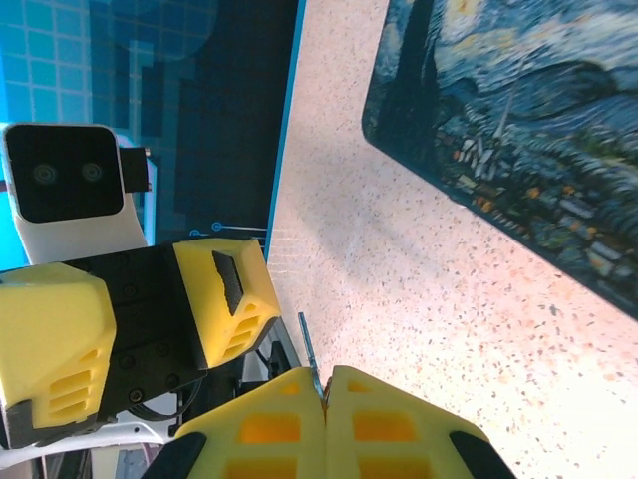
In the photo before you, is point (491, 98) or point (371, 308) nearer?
point (491, 98)

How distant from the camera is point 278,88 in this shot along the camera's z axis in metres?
0.68

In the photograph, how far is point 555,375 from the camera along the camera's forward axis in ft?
0.58

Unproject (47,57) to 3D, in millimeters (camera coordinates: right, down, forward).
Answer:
(-397, -271, 562)

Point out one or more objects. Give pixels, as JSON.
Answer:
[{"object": "thin grey key", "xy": [309, 349]}]

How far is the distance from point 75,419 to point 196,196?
60.5 cm

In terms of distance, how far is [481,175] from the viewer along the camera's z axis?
12.3 cm

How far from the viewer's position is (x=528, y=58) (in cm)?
10.8

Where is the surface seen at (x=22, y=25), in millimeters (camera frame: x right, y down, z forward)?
(-416, -304, 540)

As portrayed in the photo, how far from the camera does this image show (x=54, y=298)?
0.341ft

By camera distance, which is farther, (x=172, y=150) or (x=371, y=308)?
(x=172, y=150)

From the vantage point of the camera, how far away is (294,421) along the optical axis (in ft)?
0.23

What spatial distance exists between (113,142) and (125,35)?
52.2cm

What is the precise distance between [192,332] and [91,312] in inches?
3.01

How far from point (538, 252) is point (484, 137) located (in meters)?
0.04

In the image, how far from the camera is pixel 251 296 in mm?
135

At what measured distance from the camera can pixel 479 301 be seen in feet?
0.73

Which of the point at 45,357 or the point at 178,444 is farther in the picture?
the point at 45,357
